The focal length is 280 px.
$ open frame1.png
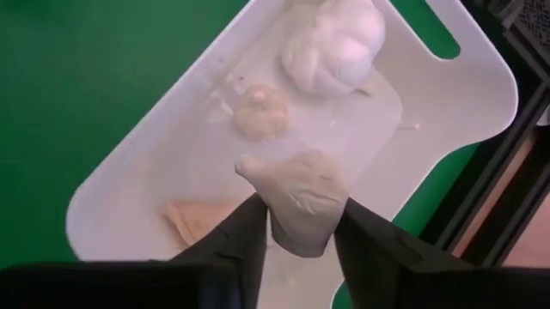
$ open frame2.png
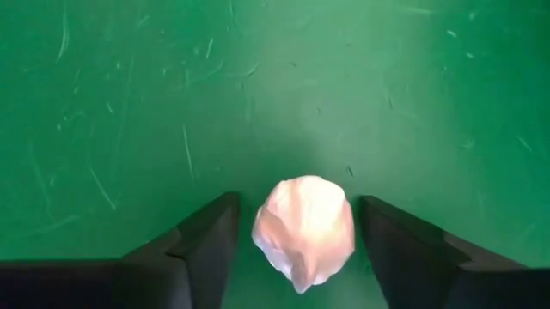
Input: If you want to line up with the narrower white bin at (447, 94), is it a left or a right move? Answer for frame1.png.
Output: Should be right.
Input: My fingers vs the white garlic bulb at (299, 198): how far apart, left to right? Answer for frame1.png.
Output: It's 0.3 centimeters left.
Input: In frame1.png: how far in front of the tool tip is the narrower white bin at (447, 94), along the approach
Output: Approximately 7.6 centimeters.
